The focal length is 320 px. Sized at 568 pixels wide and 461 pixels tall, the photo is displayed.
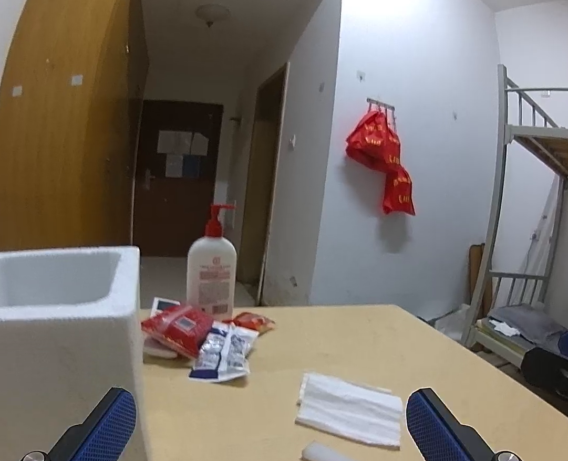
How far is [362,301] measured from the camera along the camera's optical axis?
1949 millimetres

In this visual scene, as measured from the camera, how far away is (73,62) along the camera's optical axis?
1.27 metres

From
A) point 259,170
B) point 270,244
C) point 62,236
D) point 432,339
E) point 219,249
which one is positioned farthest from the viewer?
point 259,170

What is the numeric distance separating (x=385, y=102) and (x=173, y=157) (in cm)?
292.1

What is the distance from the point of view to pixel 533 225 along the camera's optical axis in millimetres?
1934

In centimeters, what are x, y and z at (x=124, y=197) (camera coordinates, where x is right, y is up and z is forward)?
(-164.1, 40.2, 308.3)

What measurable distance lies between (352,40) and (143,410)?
80.15 inches

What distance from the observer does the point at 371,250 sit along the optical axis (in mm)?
1913

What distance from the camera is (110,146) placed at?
2.08m

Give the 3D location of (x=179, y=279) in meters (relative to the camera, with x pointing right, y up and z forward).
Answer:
(-1.074, -0.478, 3.181)

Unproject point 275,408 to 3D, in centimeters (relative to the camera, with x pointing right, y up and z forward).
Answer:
(-0.8, -19.4, 31.7)

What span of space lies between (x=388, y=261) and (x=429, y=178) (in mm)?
637

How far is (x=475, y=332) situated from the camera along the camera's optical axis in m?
1.40

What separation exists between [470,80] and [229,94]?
2.97 metres

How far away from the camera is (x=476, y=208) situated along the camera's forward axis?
221.2 cm

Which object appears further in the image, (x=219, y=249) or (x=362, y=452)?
(x=219, y=249)

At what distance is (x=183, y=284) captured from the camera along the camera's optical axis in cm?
302.8

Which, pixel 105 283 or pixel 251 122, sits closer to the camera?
pixel 105 283

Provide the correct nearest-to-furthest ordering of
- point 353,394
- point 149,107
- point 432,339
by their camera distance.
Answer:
point 353,394 → point 432,339 → point 149,107

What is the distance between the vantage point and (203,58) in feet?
11.57

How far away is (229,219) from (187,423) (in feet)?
12.24

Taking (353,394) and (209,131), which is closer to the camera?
(353,394)

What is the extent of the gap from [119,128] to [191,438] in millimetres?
2662
